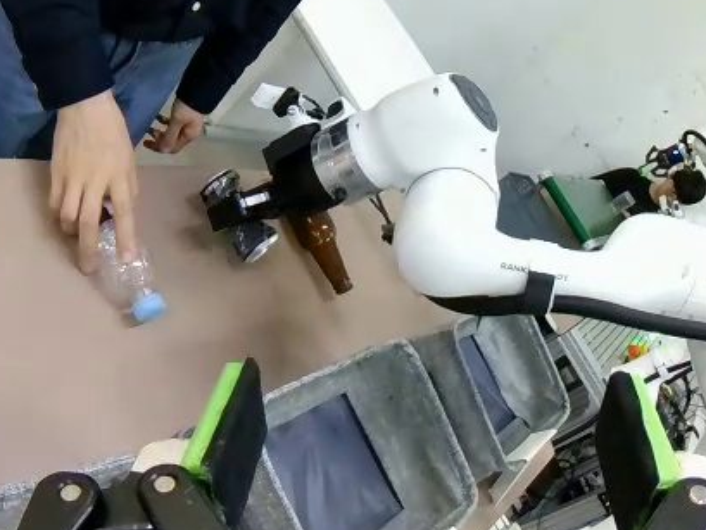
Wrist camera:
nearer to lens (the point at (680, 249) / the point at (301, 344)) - The point at (680, 249)
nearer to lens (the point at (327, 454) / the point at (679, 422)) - The point at (327, 454)
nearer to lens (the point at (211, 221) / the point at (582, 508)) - The point at (211, 221)
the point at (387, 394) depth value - 29.3 inches
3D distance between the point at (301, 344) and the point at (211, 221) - 7.3 inches
